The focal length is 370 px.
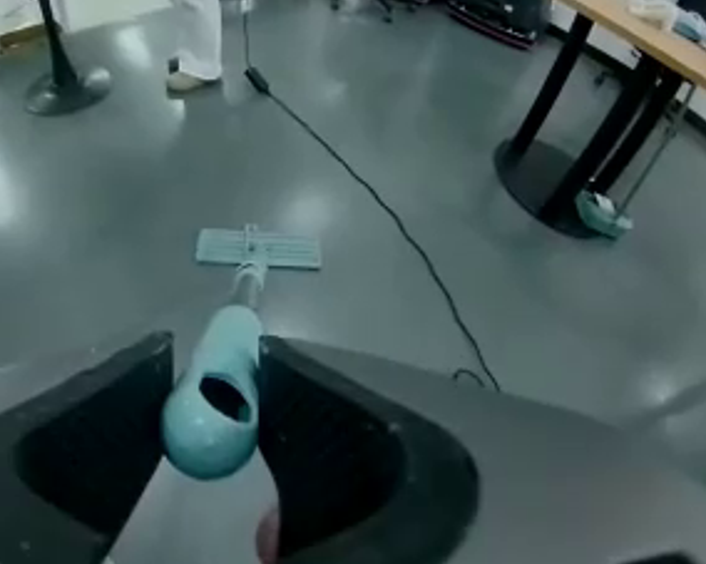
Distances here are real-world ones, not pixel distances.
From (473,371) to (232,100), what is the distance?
4.248 feet

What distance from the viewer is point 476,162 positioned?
151.2cm

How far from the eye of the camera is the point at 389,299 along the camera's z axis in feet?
3.573

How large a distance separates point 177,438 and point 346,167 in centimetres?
129.6

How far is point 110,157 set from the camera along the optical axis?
1067 mm

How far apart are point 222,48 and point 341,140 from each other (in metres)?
0.907

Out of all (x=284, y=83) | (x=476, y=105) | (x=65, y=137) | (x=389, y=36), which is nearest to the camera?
(x=65, y=137)

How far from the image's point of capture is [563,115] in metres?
1.892

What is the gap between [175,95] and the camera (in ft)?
4.292

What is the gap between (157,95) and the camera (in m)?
1.292

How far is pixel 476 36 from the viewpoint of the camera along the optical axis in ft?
7.518

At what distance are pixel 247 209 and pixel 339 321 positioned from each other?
1.423 feet

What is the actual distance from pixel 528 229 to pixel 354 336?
784mm

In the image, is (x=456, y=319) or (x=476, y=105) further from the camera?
(x=476, y=105)

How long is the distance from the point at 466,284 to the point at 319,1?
220.3cm

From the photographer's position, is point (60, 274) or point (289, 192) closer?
point (60, 274)

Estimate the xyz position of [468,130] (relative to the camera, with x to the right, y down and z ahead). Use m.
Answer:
(0.540, -0.633, 1.622)

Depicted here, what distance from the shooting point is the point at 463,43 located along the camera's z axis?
216.4 centimetres

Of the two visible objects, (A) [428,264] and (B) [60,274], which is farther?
(A) [428,264]

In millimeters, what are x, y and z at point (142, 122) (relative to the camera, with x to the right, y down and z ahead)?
(-790, -580, 1187)

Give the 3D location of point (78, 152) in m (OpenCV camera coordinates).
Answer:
(-0.962, -0.409, 1.036)

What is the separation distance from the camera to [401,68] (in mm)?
1805

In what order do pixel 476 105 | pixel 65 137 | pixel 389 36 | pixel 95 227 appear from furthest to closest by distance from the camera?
pixel 389 36
pixel 476 105
pixel 65 137
pixel 95 227
